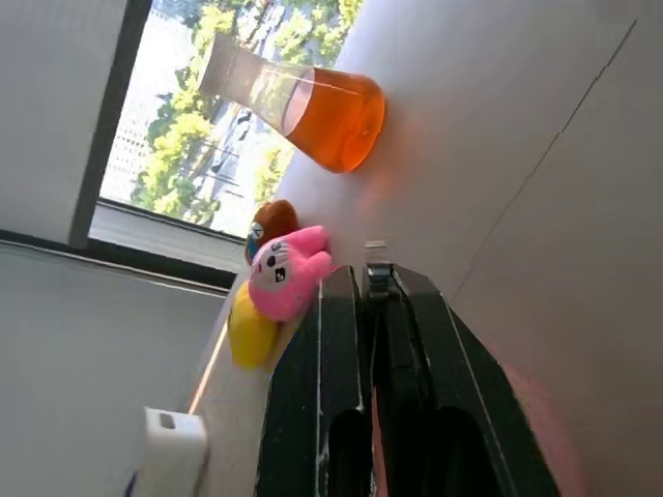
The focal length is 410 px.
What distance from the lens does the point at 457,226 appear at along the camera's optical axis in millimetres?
237

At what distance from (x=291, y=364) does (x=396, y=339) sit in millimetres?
18

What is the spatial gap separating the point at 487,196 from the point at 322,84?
0.626 feet

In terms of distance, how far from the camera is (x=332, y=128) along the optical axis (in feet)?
1.153

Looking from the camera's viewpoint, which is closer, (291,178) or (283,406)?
(283,406)

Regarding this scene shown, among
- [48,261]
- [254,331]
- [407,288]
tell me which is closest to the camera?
[407,288]

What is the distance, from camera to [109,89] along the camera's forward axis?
2.328 feet

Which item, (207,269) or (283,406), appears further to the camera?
(207,269)

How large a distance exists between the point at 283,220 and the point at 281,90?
176mm

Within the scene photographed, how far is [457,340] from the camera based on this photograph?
6.7 cm

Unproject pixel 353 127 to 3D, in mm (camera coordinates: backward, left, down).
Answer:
(-353, -24, -104)

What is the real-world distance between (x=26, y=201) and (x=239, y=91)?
0.671 m

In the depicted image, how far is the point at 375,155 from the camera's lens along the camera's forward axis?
348 mm

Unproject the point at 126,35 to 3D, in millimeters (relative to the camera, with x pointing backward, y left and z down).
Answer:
(-678, 334, -356)

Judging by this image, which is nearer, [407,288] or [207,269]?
[407,288]

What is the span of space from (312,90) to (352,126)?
1.79 inches

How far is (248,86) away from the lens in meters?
0.346

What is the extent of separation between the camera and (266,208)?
49.9 cm

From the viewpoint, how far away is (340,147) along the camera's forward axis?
1.181ft

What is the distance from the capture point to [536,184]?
197 mm

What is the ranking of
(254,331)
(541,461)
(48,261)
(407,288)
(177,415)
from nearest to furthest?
(541,461) < (407,288) < (254,331) < (177,415) < (48,261)

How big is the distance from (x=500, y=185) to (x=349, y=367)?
185 millimetres

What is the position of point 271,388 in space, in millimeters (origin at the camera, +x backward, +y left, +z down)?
(-62, 8, 22)
